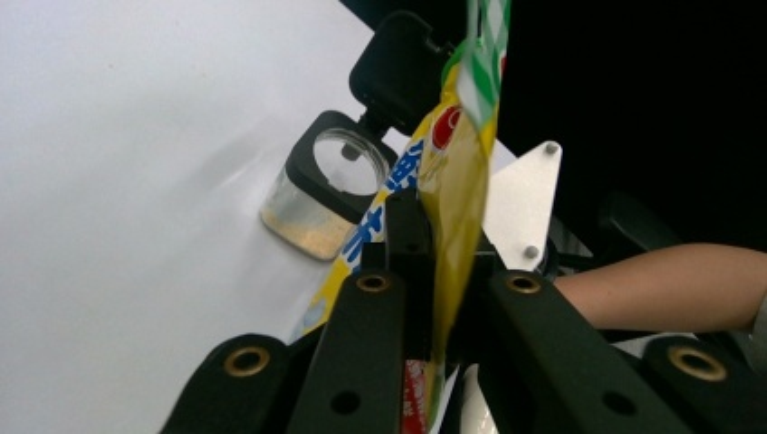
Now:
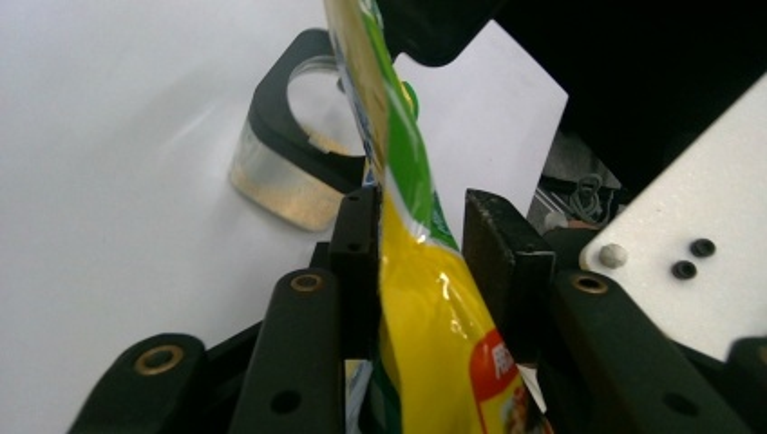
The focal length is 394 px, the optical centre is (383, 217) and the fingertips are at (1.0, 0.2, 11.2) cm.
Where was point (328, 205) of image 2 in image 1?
[337, 235]
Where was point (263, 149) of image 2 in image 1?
[293, 190]
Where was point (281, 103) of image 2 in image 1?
[310, 157]
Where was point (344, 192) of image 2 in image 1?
[354, 222]
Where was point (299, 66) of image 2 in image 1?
[321, 133]
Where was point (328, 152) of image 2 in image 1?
[342, 192]
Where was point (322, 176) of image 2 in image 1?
[338, 209]
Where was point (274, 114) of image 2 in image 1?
[305, 164]
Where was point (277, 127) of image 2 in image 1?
[307, 173]
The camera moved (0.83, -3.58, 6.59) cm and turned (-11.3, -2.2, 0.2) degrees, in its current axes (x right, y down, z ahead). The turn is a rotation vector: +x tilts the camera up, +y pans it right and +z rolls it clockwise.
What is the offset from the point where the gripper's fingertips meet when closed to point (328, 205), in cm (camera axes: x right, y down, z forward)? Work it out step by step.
Match in image 1: (337, 235)
Lens distortion: small
With the camera's turn undone = (337, 235) rotated by (11.3, 2.2, -0.2) degrees = (352, 157)
Disparity in y = 157 − 205 = -48 px
Pixels from centre = 157 − 217 = -60 px
Depth = (focal length × move down − pixels from centre × move ahead) ÷ disparity = (394 × (-3.58) − (-60) × 6.59) ÷ (-48) = (-1410.52 − (-395.4)) ÷ (-48) = -1015.12 ÷ (-48) = 21.1 cm
Right of the camera = (x − centre x) × depth ÷ focal length = (328 − 383) × 21.1 ÷ 394 = -2.9 cm
Down from the camera = (y − centre y) × depth ÷ focal length = (205 − 217) × 21.1 ÷ 394 = -0.6 cm
Offset = (right, down, depth) − fingertips = (-2.9, -0.6, 21.1) − (1.0, 0.2, 11.2) = (-3.9, -0.8, 9.9) cm
Would closing now pinch that exact spot? no
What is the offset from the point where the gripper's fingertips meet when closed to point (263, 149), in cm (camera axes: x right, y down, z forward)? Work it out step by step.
Match in image 1: (293, 190)
Lens distortion: small
With the camera's turn undone = (293, 190) rotated by (11.3, 2.2, -0.2) degrees = (306, 111)
Disparity in x = 306 − 263 = 43 px
Pixels from centre = 306 − 383 = -77 px
Depth = (focal length × move right − pixels from centre × move ahead) ÷ disparity = (394 × 0.83 − (-77) × 6.59) ÷ 43 = (327.02 − (-507.43)) ÷ 43 = 834.45 ÷ 43 = 19.4 cm
Right of the camera = (x − centre x) × depth ÷ focal length = (263 − 383) × 19.4 ÷ 394 = -5.9 cm
Down from the camera = (y − centre y) × depth ÷ focal length = (149 − 217) × 19.4 ÷ 394 = -3.3 cm
Offset = (right, down, depth) − fingertips = (-5.9, -3.3, 19.4) − (1.0, 0.2, 11.2) = (-6.9, -3.5, 8.2) cm
Would closing now pinch that exact spot? no
